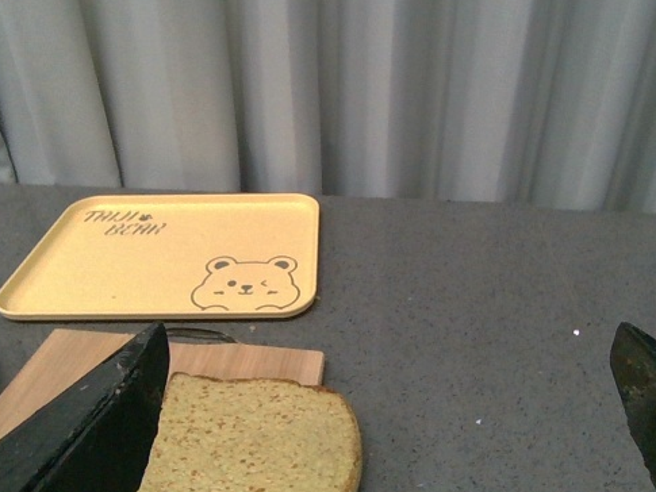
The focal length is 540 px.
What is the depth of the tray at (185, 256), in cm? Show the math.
Physical size ≈ 31.6 cm
Opposite edges: (25, 258), (316, 255)
Apparent size = √((316 - 25)² + (258 - 255)²) = 291 px
Depth = focal length × physical size / apparent size = 540 × 31.6 / 291 = 58.6 cm
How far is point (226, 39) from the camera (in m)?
0.652
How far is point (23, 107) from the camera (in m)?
0.686
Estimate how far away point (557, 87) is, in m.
0.671
